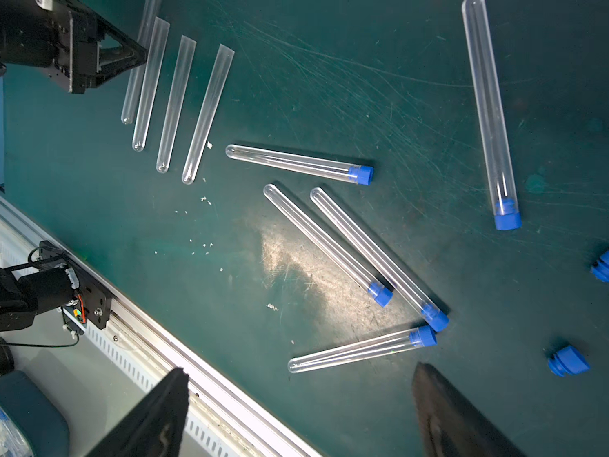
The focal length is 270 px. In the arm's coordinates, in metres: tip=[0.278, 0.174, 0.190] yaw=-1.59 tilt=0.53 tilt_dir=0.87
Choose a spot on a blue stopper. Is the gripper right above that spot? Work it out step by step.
Blue stopper: pixel (568, 363)
Spot straight below the gripper: (376, 262)
Gap right in the image ≈ 0.139 m
Gap up in the image ≈ -0.053 m
Image right, in the arm's axes = (cos(yaw), sin(yaw)) = (cos(-1.59), sin(-1.59)) = (-0.019, -1.000)
Image up, in the arm's axes = (-sin(yaw), cos(yaw)) = (1.000, -0.019)
Move = gap right * image right + gap up * image up = 0.139 * (-0.019, -1.000) + (-0.053) * (1.000, -0.019) = (-0.056, -0.138) m
Goal = tip + move = (0.278, 0.174) + (-0.056, -0.138) = (0.222, 0.036) m
Distance to move = sqrt((-0.056)^2 + (-0.138)^2) = 0.149 m
Lined up (within 0.02 m)? 0.149 >= 0.02, so no
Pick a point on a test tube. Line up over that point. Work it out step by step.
Test tube: pixel (323, 240)
Spot straight below the gripper: (376, 262)
Gap right in the image ≈ -0.053 m
Gap up in the image ≈ 0.015 m
Image right, in the arm's axes = (cos(yaw), sin(yaw)) = (cos(-1.59), sin(-1.59)) = (-0.019, -1.000)
Image up, in the arm's axes = (-sin(yaw), cos(yaw)) = (1.000, -0.019)
Move = gap right * image right + gap up * image up = -0.053 * (-0.019, -1.000) + 0.015 * (1.000, -0.019) = (0.016, 0.053) m
Goal = tip + move = (0.278, 0.174) + (0.016, 0.053) = (0.294, 0.227) m
Distance to move = sqrt(0.016^2 + 0.053^2) = 0.055 m
Lined up to begin with (within 0.02 m)? 0.055 >= 0.02, so no
